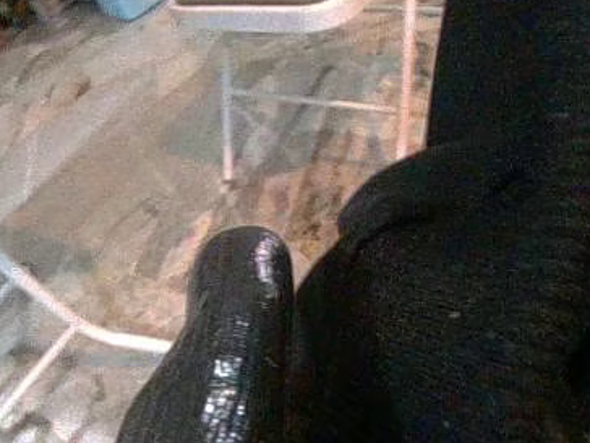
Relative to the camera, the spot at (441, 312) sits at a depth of 0.069 m.
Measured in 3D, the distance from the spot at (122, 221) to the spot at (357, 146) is 0.489 m.
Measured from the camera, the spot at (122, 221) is 1.326 m away.
